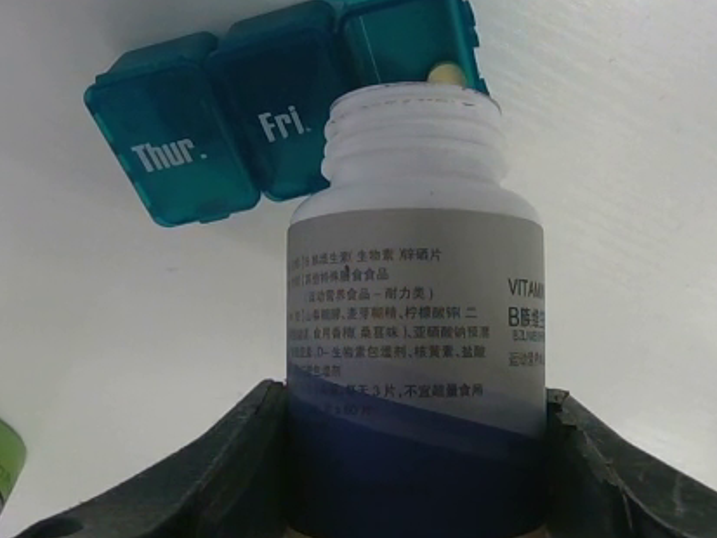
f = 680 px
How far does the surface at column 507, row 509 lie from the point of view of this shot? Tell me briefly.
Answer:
About 0.109 meters from the camera.
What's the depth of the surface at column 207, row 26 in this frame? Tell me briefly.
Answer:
About 0.170 meters.
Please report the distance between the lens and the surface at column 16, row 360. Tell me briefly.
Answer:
Somewhere near 0.241 meters.
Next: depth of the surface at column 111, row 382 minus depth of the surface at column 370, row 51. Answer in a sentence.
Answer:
That's about 0.096 meters.
